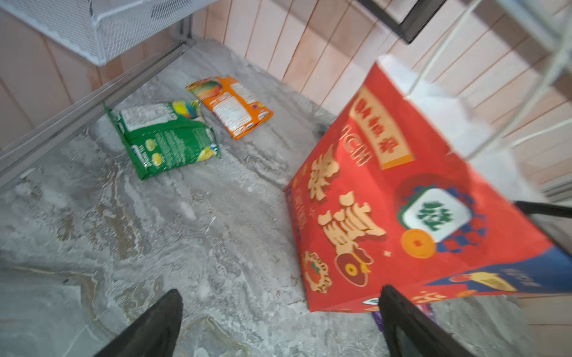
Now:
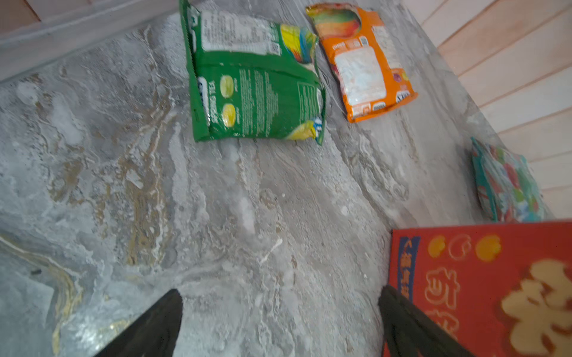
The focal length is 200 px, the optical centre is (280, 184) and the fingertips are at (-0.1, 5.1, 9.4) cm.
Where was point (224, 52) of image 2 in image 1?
[142, 128]
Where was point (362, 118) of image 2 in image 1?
[241, 135]
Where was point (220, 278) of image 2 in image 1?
[183, 248]
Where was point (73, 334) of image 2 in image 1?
[100, 306]
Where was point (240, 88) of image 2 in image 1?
[159, 143]
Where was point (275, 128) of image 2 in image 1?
[187, 157]
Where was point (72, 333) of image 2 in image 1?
[100, 305]
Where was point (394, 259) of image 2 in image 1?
[288, 203]
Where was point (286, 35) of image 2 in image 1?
[177, 107]
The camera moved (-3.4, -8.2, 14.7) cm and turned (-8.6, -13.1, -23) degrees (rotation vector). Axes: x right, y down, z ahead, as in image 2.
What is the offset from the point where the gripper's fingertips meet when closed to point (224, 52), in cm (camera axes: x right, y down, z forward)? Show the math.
In image 1: (142, 128)
Lens distortion: small, but non-square pixels can throw off triangulation
Estimated depth ≈ 18.1 cm
Right of the camera ≈ -5.1 cm
Down from the camera ≈ -11.2 cm
Offset = (right, down, depth) − fingertips = (-5.1, -11.2, 18.1) − (-0.1, 5.1, 9.4) = (-5.0, -16.3, 8.7) cm
Between the fingers? no
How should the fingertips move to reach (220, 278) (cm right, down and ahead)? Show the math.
In image 1: (183, 248)
Lens distortion: small
With the camera's turn undone = (183, 248) rotated by (8.6, 13.1, 23) degrees = (226, 183)
Shift in y = 183 − 278 = -95 px
Pixels from centre = 183 − 184 = -1 px
Depth = (focal length × move down − pixels from centre × move ahead) ÷ shift = (200 × (-8.2) − (-1) × 14.7) ÷ (-95) = (-1640 − (-14.7)) ÷ (-95) = -1625.3 ÷ (-95) = 17.1 cm
Right of the camera ≈ -5.1 cm
Down from the camera ≈ 7.6 cm
Offset = (right, down, depth) − fingertips = (-5.1, 7.6, 17.1) − (-0.1, 5.1, 9.4) = (-5.0, 2.5, 7.7) cm
Between the fingers? no
